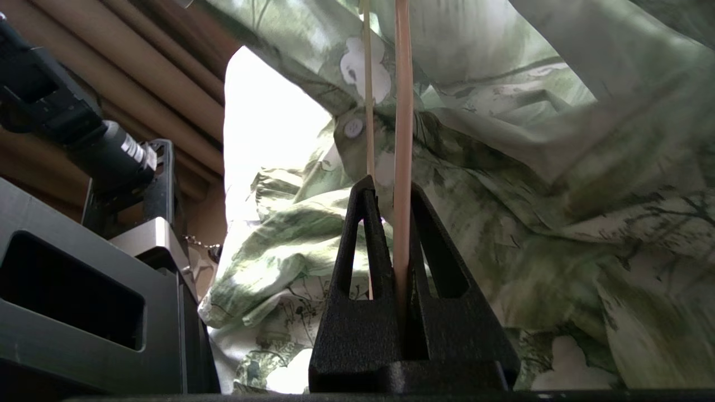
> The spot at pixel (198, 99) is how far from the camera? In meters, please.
1.326m.
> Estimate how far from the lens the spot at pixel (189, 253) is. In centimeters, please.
54.7cm.
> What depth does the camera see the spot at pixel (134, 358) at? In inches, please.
12.8in.
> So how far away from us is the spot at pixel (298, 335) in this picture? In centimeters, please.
31.6cm.
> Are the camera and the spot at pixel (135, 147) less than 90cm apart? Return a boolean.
True
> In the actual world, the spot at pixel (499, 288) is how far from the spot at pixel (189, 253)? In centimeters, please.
47.5cm.
